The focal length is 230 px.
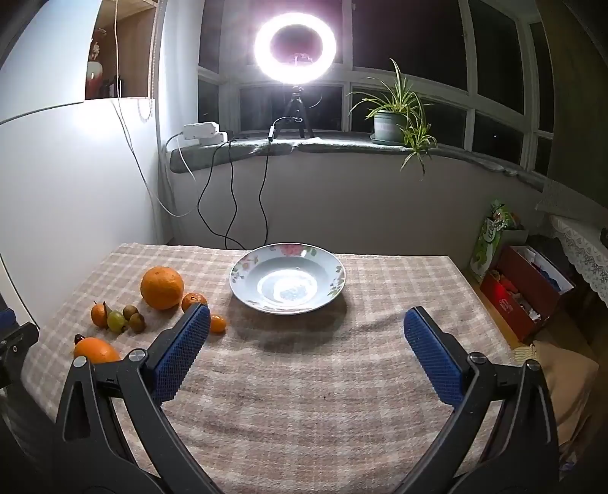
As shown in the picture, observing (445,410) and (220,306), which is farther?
(220,306)

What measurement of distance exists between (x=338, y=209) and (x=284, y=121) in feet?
1.097

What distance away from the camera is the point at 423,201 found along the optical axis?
0.661m

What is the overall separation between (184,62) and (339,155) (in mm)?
732

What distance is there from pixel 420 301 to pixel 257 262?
0.943 feet

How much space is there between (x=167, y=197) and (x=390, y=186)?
745 mm

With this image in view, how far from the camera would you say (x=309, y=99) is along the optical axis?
1183 mm

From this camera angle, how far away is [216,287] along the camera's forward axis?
38.0 cm

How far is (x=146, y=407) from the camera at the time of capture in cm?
4.0

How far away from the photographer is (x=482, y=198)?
62.6 centimetres

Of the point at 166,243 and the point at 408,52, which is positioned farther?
the point at 408,52

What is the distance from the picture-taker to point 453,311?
31.6cm

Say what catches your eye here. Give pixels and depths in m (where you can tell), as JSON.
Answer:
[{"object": "potted plant", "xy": [391, 122], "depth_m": 0.605}, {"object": "floral white plate", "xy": [288, 283], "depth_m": 0.382}, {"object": "ring light", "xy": [295, 46]}, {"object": "table", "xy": [304, 399], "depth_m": 0.212}]

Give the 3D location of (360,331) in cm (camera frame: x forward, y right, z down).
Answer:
(30.0, 7.5, 12.5)

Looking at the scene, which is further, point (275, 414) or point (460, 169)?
point (460, 169)

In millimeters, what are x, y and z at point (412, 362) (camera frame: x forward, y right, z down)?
(246, 135, 155)

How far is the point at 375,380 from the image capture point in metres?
0.229

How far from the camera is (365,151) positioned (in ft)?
2.003
